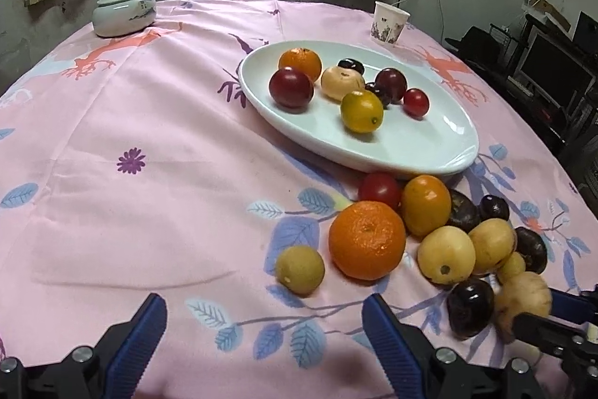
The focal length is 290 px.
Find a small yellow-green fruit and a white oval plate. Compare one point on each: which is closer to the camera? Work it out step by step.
Small yellow-green fruit: at (300, 270), depth ≈ 14.5 cm
White oval plate: at (404, 141), depth ≈ 24.8 cm
Comparison: 14.5 < 24.8
Closer to the camera: small yellow-green fruit
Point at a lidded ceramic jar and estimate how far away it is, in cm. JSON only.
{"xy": [124, 12], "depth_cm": 39.2}
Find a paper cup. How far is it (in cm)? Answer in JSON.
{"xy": [390, 24], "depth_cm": 41.3}
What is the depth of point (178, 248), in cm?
16.7
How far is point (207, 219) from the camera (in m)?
0.18
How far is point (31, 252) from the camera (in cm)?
15.1
